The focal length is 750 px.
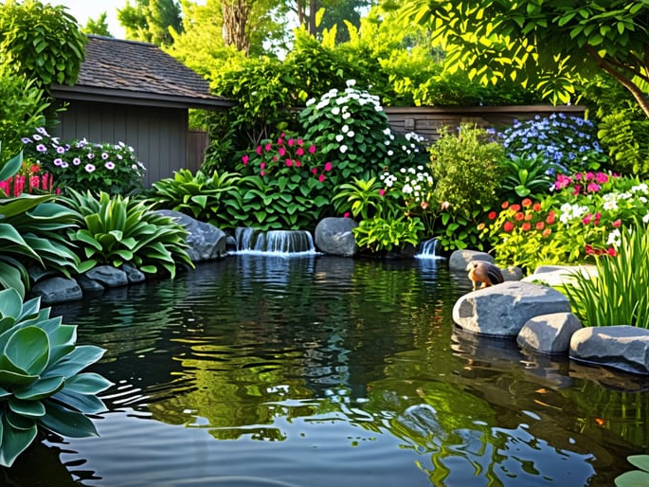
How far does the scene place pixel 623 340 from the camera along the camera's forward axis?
523cm

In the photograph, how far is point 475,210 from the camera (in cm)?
1189

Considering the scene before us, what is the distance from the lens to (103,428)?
393cm

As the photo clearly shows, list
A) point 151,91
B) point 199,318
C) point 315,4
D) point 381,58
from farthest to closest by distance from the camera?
point 315,4 → point 381,58 → point 151,91 → point 199,318

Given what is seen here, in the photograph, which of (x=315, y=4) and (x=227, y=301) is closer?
(x=227, y=301)

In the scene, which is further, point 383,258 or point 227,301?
point 383,258

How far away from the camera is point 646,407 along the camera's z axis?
4388mm

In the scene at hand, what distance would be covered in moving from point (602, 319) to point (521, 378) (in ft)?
3.56

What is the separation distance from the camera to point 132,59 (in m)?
16.2

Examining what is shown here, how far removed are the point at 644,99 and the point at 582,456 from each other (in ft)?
17.7

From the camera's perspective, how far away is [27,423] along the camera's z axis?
135 inches

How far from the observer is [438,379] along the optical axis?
4909mm

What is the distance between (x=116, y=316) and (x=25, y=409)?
3.52 metres

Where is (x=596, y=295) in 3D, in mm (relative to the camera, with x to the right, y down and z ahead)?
(2084, 396, 5713)

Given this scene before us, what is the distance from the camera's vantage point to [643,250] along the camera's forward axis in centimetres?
544

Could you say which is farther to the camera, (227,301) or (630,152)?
(630,152)

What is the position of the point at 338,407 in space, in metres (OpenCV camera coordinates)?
(0.08, 0.94, 4.30)

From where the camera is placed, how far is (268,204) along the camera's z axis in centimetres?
1295

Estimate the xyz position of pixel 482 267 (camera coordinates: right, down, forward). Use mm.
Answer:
(1591, 243, 7515)

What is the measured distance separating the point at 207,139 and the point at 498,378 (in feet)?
41.5

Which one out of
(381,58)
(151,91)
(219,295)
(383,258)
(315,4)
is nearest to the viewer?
(219,295)

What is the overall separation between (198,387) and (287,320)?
2150mm

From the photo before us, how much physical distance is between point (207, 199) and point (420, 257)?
3.78 metres
